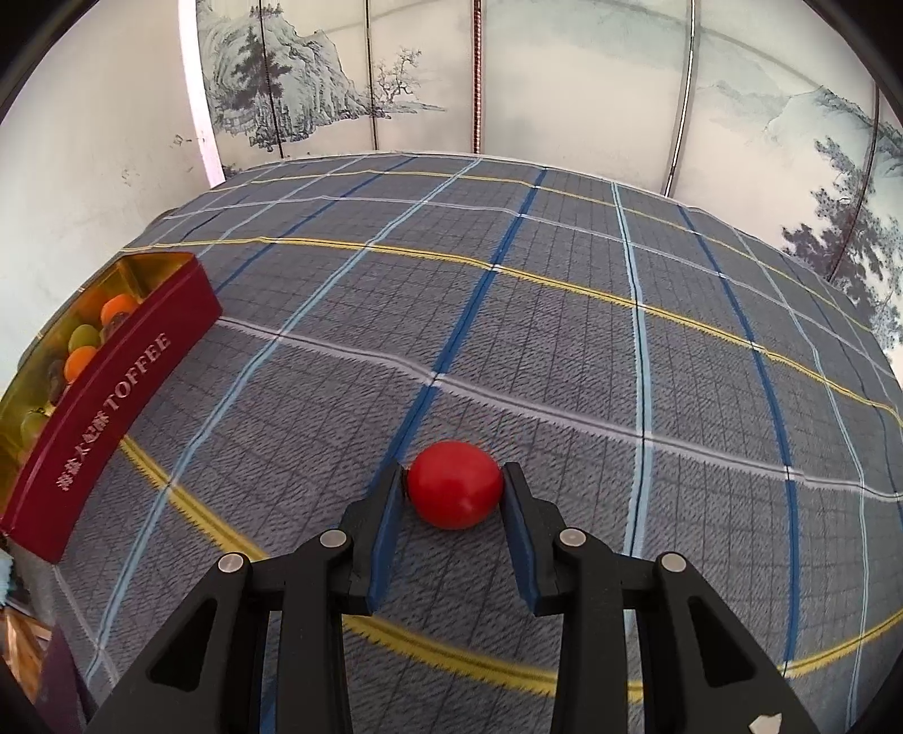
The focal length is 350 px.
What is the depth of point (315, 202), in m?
0.348
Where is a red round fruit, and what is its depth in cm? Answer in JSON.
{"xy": [456, 483], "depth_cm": 10.0}
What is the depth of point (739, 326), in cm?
20.0
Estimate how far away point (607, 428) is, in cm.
14.7
